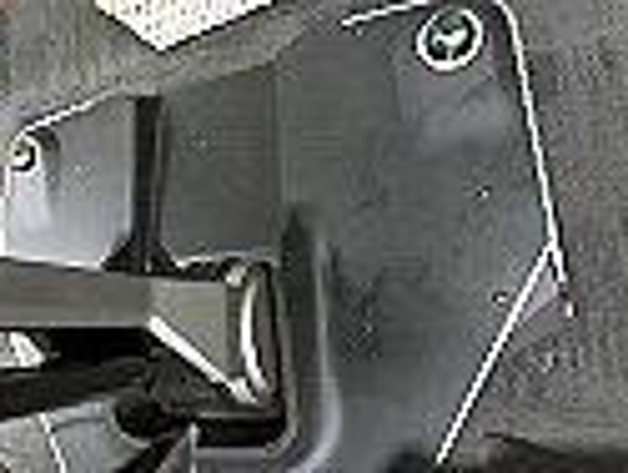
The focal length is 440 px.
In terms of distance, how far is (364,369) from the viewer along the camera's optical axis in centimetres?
39.6

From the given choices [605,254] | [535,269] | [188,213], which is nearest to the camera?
[535,269]

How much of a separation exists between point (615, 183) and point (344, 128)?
1.361ft

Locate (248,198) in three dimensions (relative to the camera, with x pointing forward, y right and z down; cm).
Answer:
(48.8, -7.4, -4.2)

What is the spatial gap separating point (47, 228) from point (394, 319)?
1.490 feet

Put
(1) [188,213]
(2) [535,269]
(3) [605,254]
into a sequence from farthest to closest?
1. (3) [605,254]
2. (1) [188,213]
3. (2) [535,269]

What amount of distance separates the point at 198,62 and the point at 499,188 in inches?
25.04

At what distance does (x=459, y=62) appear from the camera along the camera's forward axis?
15.91 inches

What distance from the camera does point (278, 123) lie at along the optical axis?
46.1 cm

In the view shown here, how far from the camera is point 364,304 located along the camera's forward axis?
0.403 meters

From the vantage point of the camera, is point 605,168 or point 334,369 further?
point 605,168

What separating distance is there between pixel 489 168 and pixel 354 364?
0.206 meters

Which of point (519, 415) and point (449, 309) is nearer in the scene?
point (449, 309)

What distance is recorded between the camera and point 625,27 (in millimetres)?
624

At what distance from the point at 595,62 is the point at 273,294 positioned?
556mm

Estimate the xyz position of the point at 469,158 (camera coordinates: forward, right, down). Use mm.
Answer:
(393, 132, -67)

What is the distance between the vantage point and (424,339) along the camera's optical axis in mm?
386

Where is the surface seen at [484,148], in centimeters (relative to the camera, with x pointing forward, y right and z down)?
(39.0, 14.4, -7.5)

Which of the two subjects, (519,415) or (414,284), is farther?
(519,415)

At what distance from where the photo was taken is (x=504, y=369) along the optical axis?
65.5 cm

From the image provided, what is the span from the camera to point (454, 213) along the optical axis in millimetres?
390

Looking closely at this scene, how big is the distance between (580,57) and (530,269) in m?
0.425

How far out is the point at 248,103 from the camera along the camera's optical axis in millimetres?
526
